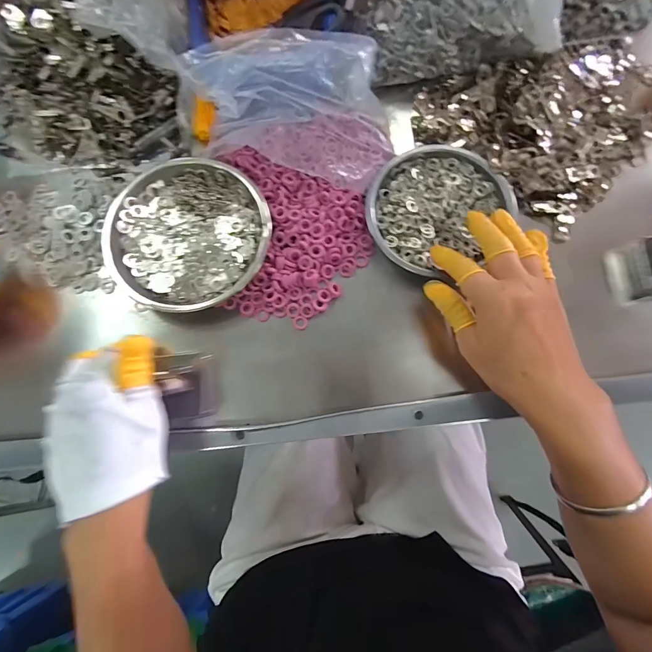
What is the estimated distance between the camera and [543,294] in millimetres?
261

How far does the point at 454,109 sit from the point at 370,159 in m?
0.105

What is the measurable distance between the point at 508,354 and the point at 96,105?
0.430 m

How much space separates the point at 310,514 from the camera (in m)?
0.406

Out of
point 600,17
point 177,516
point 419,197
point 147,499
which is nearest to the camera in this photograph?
point 147,499

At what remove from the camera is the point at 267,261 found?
1.069ft

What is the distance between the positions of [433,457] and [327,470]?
4.84 inches

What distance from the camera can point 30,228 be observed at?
33.7cm

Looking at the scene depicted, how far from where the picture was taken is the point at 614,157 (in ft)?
1.148

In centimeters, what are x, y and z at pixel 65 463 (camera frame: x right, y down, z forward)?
(-17.4, 9.2, 23.1)

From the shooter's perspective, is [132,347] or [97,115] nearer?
[132,347]

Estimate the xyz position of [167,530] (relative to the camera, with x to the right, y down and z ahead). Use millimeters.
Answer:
(-388, 500, 854)

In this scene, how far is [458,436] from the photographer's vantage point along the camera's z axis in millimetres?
407

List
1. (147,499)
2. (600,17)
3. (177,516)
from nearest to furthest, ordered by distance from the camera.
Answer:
(147,499), (600,17), (177,516)

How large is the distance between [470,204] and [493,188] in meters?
0.025

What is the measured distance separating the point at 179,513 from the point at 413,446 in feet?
2.429

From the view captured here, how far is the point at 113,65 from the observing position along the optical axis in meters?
0.327

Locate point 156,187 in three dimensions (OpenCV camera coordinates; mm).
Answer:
(-165, -134, 338)

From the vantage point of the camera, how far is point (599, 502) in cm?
25.7

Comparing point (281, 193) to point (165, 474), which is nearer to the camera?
point (165, 474)

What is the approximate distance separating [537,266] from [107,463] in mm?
335

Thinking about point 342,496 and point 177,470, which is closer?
point 342,496

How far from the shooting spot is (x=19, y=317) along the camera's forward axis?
0.354 m
